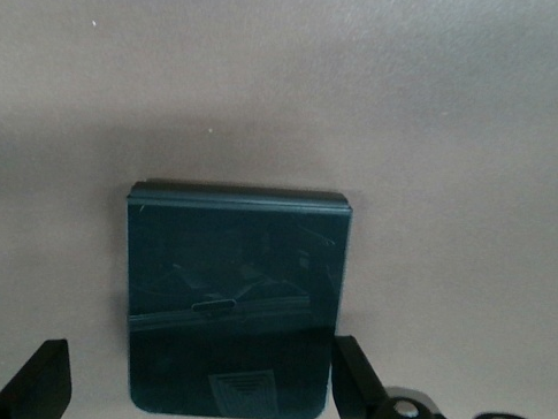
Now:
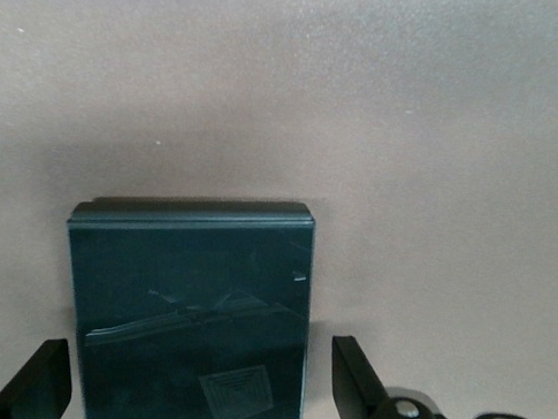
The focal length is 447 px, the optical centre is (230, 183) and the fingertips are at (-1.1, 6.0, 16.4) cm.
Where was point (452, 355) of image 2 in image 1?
[474, 347]
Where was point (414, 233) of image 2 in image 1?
[444, 228]
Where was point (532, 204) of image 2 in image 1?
out of view
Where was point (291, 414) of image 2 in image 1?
[318, 390]
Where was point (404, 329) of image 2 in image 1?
[429, 319]
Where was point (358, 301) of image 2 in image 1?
[386, 289]
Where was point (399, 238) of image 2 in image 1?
[429, 232]
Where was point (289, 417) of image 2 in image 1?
[316, 392]
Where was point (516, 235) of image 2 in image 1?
[542, 235]
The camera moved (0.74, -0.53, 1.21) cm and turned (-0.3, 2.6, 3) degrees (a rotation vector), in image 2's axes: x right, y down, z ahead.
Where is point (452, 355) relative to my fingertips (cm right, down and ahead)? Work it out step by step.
In image 1: (474, 347)
Lens distortion: small
Corrected for the turn = (474, 347) rotated by (0.3, -2.6, -3) degrees = (456, 328)
Shift in y = 328 - 355 = -27 px
Pixels from centre = 328 - 183 = 145 px
Depth = (focal length * move down - pixels from centre * move ahead) / shift = (447 * (-0.53) - 145 * 1.21) / (-27) = (-236.91 - 175.45) / (-27) = -412.36 / (-27) = 15.3 cm
Right of the camera = (x - centre x) * depth / focal length = (452 - 230) * 15.3 / 447 = 7.6 cm
Down from the camera = (y - centre y) * depth / focal length = (355 - 183) * 15.3 / 447 = 5.9 cm
Offset = (right, down, depth) - fingertips = (7.6, 5.9, 15.3) - (-1.1, 6.0, 16.4) = (8.7, -0.1, -1.1) cm
Between the fingers? no
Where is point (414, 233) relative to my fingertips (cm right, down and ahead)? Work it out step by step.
In image 1: (444, 228)
Lens distortion: small
Corrected for the turn = (444, 228) rotated by (0.3, -2.6, -3) degrees = (421, 214)
Shift in y = 214 - 233 = -19 px
Pixels from centre = 214 - 183 = 31 px
Depth = (focal length * move down - pixels from centre * move ahead) / shift = (447 * (-0.53) - 31 * 1.21) / (-19) = (-236.91 - 37.51) / (-19) = -274.42 / (-19) = 14.4 cm
Right of the camera = (x - centre x) * depth / focal length = (414 - 230) * 14.4 / 447 = 5.9 cm
Down from the camera = (y - centre y) * depth / focal length = (233 - 183) * 14.4 / 447 = 1.6 cm
Offset = (right, down, depth) - fingertips = (5.9, 1.6, 14.4) - (-1.1, 6.0, 16.4) = (7.0, -4.4, -2.0) cm
Between the fingers? no
